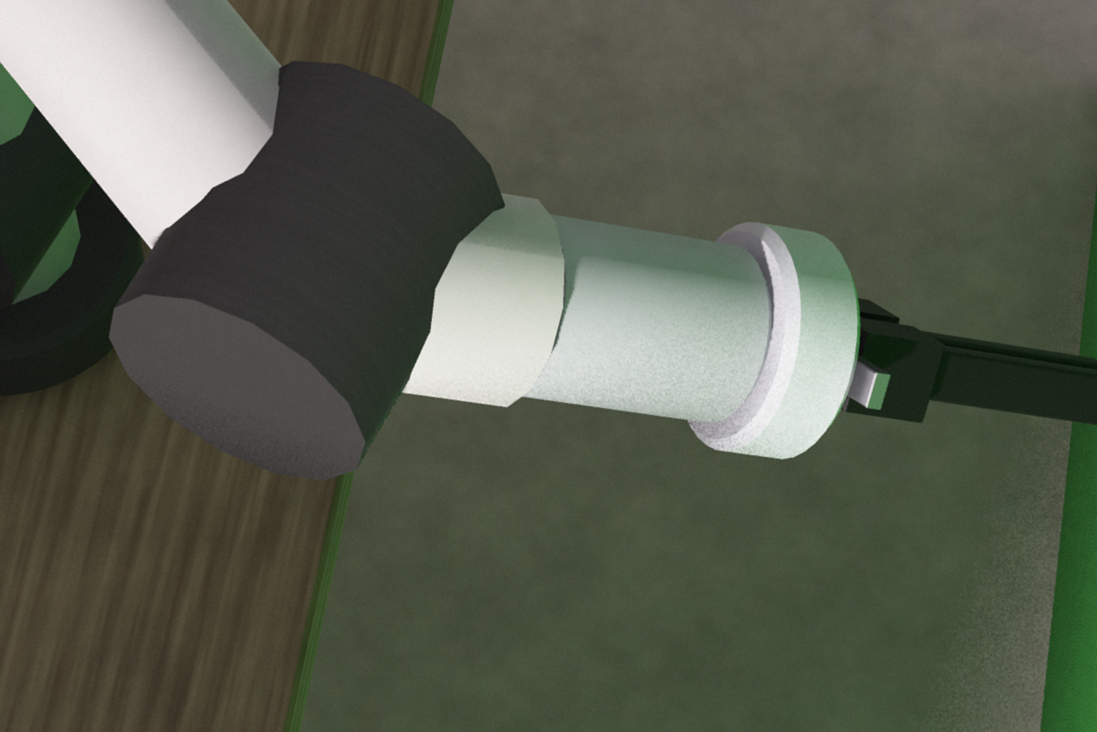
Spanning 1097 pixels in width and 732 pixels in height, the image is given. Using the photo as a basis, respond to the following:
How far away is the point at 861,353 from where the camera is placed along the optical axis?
1.28 m

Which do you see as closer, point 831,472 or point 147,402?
point 147,402

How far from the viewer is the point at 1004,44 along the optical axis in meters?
2.88

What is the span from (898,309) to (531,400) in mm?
259

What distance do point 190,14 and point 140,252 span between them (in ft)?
1.48

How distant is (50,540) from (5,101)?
0.18m

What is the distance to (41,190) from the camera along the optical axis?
156.3 centimetres

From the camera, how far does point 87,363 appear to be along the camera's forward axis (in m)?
1.65

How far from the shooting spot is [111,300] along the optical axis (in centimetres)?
163.2

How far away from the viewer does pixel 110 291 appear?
1.63 m

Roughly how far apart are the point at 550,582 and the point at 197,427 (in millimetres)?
1429

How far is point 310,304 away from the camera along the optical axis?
1167mm

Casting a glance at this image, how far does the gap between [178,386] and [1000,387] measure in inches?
11.16

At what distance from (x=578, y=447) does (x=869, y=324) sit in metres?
1.41

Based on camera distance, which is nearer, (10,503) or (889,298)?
(10,503)

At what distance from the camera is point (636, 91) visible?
2857 millimetres

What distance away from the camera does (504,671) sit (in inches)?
102.91

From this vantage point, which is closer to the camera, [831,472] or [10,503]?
[10,503]

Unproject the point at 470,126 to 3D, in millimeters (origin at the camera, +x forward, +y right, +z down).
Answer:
(2843, -55, -168)

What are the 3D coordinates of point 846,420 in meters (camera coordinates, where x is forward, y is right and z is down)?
(2.711, 0.199, 0.036)

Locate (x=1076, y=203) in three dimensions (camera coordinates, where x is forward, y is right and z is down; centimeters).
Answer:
(280.1, 36.5, -11.2)
